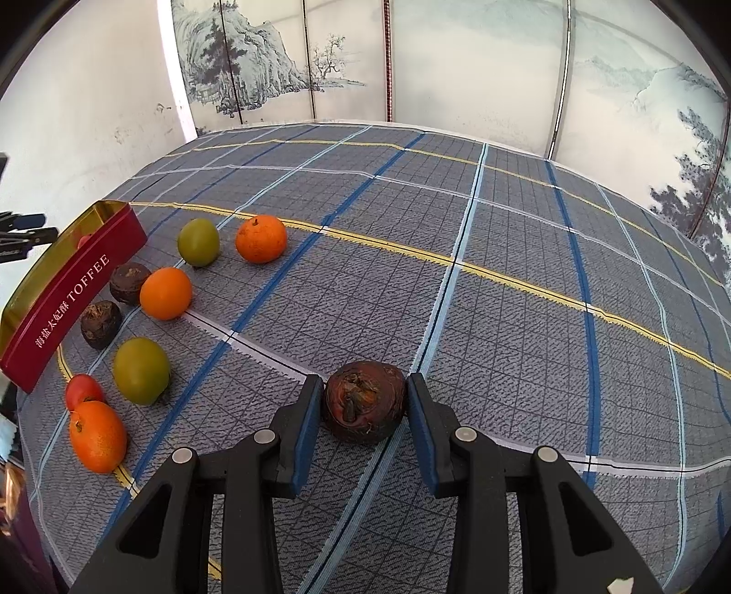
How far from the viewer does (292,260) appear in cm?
19.1

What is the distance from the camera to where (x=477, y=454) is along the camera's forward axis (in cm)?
6.6

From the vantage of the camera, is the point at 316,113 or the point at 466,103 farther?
the point at 316,113

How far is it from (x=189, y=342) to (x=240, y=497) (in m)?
0.127

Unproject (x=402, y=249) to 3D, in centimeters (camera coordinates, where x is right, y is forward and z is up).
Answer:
(2.8, 19.4, 4.3)

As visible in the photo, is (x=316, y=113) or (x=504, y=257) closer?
(x=504, y=257)

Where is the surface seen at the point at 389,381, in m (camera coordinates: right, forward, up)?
(0.011, 0.111, -0.028)

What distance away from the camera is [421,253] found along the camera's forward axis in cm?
19.1

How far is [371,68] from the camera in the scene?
646 millimetres

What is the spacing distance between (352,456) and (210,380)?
0.279ft

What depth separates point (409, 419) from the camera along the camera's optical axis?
108 mm

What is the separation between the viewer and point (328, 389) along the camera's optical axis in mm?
112

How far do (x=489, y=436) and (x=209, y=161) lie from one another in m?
0.529

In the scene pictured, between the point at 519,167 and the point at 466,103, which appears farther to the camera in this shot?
the point at 466,103

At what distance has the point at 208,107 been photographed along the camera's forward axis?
3.758ft

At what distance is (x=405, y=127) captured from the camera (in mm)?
427

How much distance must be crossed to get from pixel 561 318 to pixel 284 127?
585mm

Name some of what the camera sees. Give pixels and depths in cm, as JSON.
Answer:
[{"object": "dark brown fruit", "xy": [364, 401], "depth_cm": 10.4}, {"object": "checked worktop", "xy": [503, 274], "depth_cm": 17.5}]
